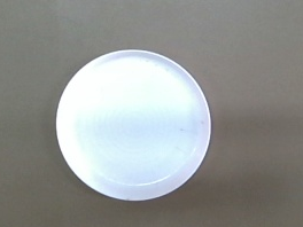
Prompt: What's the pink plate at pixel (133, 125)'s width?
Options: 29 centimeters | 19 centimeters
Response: 19 centimeters

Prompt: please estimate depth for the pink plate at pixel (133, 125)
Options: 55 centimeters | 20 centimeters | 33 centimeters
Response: 55 centimeters

